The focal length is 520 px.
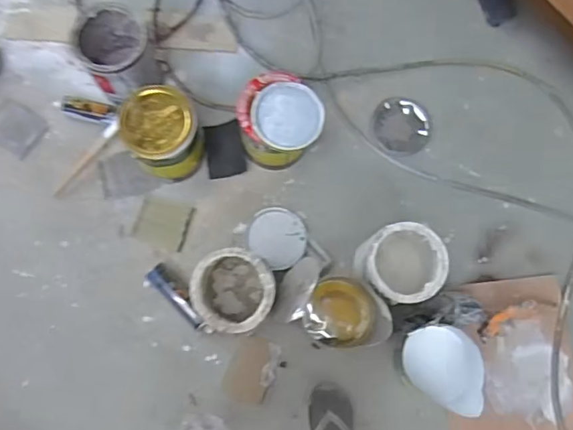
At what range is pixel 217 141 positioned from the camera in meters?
1.326

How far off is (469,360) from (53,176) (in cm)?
105.1

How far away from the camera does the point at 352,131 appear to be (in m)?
1.359

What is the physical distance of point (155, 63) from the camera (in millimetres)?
1306

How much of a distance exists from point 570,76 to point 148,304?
124.0 cm

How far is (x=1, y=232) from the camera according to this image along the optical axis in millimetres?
1268

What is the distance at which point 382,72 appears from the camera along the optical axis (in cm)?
135.1

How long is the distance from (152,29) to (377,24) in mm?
617

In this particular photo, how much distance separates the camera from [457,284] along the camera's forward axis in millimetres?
1291

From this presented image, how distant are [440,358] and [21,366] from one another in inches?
38.38

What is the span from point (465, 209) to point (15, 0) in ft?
4.327

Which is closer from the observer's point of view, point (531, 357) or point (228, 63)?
point (531, 357)

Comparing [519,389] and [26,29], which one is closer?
[519,389]

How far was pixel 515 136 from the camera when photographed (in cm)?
135.9

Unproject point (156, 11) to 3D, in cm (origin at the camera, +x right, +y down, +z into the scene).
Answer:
(-34.6, -53.9, 137.3)

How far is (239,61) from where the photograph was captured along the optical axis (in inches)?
54.45

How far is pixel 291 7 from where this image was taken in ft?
4.627

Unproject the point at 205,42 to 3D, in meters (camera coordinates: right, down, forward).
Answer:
(-0.215, -0.456, 1.369)

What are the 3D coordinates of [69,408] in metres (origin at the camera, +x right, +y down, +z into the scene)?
(-0.515, 0.458, 1.220)

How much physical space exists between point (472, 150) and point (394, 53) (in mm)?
358

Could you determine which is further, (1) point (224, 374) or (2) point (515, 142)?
(2) point (515, 142)
